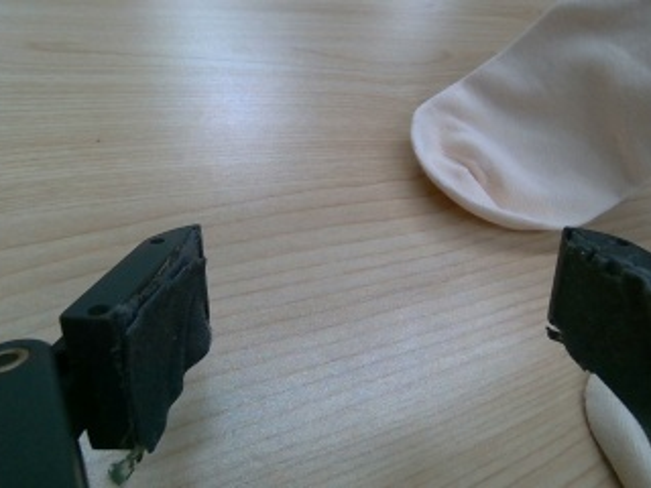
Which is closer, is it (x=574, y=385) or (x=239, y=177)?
(x=574, y=385)

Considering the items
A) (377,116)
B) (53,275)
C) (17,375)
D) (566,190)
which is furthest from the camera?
(377,116)

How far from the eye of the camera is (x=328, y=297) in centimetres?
13.9

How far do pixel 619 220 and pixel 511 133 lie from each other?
0.07 meters

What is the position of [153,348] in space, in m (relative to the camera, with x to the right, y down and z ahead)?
(-0.028, 0.017, 0.072)

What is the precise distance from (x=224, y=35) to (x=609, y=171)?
186 millimetres

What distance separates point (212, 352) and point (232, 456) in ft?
0.09

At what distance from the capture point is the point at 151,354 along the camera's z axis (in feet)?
0.23

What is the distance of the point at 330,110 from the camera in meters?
0.20

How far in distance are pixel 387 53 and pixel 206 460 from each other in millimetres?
220

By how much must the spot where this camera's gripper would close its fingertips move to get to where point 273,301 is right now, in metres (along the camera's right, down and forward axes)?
(-0.028, 0.010, 0.021)

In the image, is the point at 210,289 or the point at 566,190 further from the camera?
the point at 566,190

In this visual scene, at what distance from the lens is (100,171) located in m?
0.15

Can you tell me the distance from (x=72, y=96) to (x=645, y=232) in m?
0.25

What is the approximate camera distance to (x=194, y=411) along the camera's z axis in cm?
11.0

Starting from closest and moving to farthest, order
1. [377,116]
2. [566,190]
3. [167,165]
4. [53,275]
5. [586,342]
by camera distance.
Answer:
[586,342], [53,275], [167,165], [566,190], [377,116]

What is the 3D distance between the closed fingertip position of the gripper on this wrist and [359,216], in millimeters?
53

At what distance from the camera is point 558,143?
7.14 inches

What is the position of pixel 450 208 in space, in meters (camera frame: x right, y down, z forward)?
(0.051, -0.014, 0.177)

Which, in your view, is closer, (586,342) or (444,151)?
(586,342)

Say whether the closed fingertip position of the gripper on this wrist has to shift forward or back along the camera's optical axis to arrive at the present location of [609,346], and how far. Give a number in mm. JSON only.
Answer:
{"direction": "back", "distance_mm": 33}

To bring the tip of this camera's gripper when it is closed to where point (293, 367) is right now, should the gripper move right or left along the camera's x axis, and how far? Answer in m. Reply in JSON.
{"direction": "left", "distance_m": 0.021}

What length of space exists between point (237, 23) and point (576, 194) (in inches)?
7.23

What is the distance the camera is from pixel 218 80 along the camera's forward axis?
0.20 m

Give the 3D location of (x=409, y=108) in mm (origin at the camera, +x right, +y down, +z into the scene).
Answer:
(41, -66, 215)

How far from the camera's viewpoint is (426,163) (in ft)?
0.58

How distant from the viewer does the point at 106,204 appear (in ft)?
0.47
